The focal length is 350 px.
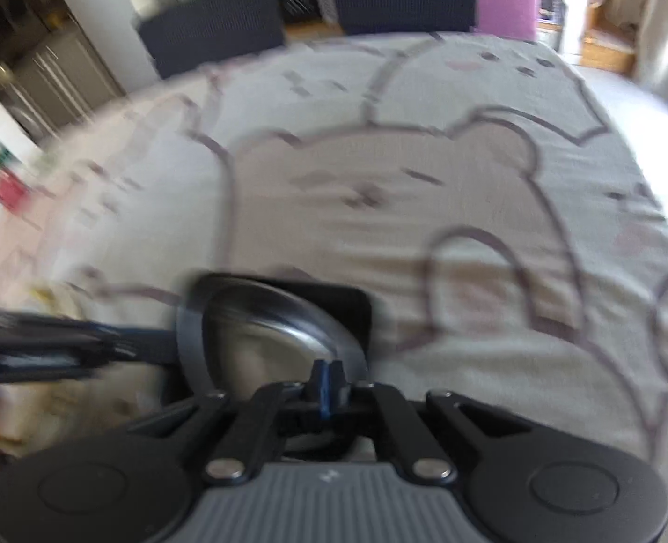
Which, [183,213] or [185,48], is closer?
[183,213]

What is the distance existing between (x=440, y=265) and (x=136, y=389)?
0.273 metres

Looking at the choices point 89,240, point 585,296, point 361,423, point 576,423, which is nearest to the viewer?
point 361,423

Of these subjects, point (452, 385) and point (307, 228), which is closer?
point (452, 385)

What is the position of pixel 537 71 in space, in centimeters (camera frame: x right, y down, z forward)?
(27.6, -27.6, 35.7)

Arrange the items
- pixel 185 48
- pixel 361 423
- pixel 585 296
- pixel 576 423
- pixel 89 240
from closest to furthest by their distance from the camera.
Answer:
pixel 361 423, pixel 576 423, pixel 585 296, pixel 89 240, pixel 185 48

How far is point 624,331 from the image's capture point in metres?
0.194

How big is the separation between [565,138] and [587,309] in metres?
0.197

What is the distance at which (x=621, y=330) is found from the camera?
0.196m

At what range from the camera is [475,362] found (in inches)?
8.47

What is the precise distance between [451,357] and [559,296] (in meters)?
0.098

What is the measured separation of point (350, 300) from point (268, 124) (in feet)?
0.964

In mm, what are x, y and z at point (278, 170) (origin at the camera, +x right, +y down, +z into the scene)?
(-56, -103, 342)

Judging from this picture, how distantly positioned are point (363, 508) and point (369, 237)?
244mm

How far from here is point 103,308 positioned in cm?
30.7

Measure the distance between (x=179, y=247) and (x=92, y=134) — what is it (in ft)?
1.521

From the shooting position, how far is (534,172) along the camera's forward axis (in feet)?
0.915

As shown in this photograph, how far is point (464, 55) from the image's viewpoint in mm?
394

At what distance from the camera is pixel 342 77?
409 millimetres

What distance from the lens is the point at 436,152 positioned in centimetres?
31.2

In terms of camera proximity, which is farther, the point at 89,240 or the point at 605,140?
the point at 89,240

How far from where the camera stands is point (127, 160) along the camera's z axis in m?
0.434

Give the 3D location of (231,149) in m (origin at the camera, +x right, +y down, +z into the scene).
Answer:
(-0.119, -0.144, 0.379)
